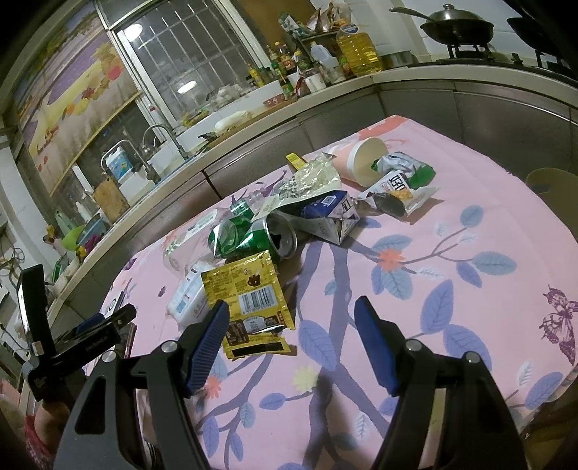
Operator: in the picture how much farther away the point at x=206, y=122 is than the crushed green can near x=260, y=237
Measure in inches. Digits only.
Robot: 30.3
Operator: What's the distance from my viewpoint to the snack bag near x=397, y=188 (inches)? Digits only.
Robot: 9.2
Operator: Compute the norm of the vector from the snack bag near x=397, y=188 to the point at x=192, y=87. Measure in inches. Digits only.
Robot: 54.2
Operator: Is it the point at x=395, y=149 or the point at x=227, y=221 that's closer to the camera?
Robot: point at x=227, y=221
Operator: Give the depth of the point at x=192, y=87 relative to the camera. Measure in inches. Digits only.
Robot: 38.9
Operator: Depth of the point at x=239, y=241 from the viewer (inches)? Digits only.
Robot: 9.9
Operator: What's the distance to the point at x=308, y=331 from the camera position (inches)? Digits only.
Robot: 8.2
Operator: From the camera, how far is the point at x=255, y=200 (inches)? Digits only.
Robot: 14.1
